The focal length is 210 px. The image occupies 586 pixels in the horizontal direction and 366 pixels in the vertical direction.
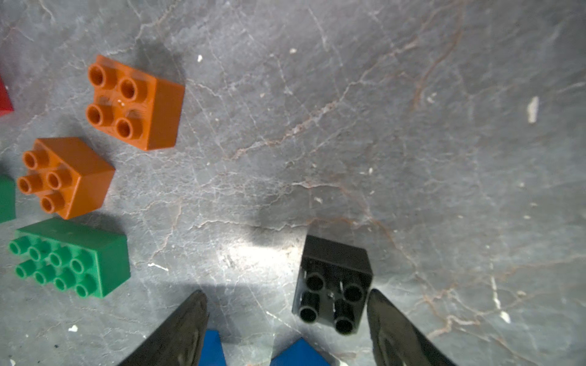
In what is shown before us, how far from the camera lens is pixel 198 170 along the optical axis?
11.5 centimetres

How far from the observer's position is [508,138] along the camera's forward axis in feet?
0.274

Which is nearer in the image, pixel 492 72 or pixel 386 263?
pixel 492 72

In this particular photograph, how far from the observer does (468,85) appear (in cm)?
8.2

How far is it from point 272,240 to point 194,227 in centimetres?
4.9

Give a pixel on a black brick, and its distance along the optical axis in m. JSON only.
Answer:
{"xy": [332, 285], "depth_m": 0.092}

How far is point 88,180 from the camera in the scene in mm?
115

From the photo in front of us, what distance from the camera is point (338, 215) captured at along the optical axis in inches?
4.12

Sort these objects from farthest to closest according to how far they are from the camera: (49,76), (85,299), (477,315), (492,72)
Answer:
(85,299), (49,76), (477,315), (492,72)

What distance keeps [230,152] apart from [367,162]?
0.069 meters

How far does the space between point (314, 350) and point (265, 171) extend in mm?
105

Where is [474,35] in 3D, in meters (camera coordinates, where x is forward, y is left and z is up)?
(0.079, -0.072, 0.052)

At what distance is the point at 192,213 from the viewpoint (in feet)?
0.401

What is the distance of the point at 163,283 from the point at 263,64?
14.4 centimetres

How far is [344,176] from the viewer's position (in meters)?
0.100

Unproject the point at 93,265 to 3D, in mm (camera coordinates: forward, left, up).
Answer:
(122, 115, -46)

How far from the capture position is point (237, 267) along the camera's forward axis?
124 mm

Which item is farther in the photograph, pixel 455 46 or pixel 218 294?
pixel 218 294
